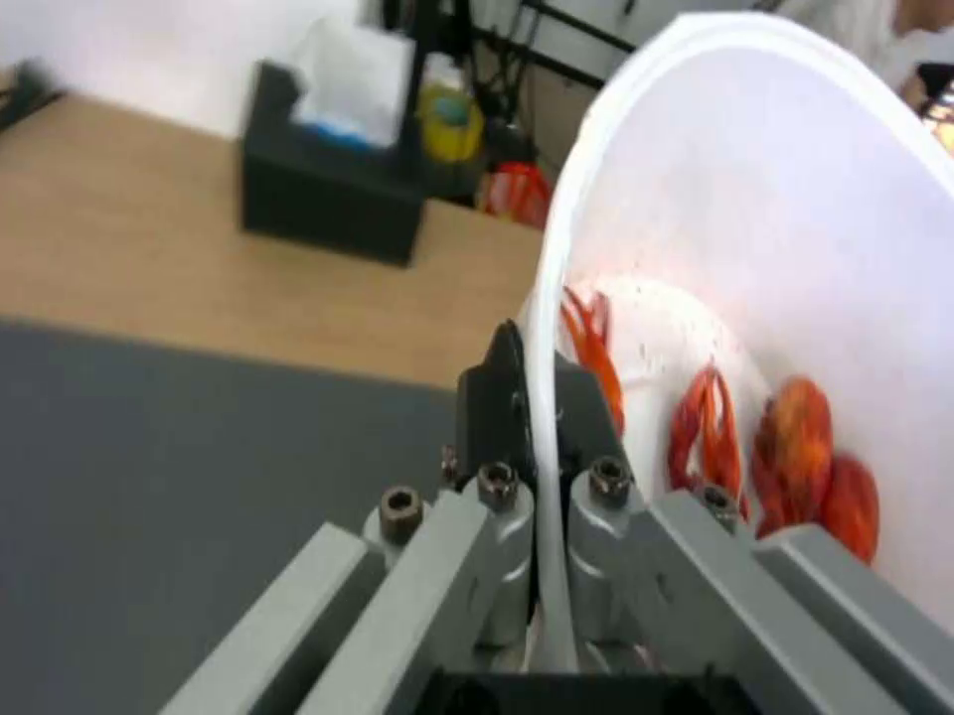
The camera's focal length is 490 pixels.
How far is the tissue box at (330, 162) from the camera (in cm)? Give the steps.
Real size ≈ 19.1 cm
Endpoints: (241, 142), (423, 183)
Size in pixels = √((423 - 241)² + (183 - 142)²) = 187 px
Distance = focal length × real size / size in pixels = 490 × 19.1 / 187 = 50.0 cm
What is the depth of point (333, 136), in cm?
53.5
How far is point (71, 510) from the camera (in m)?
0.373
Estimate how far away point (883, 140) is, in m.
0.179
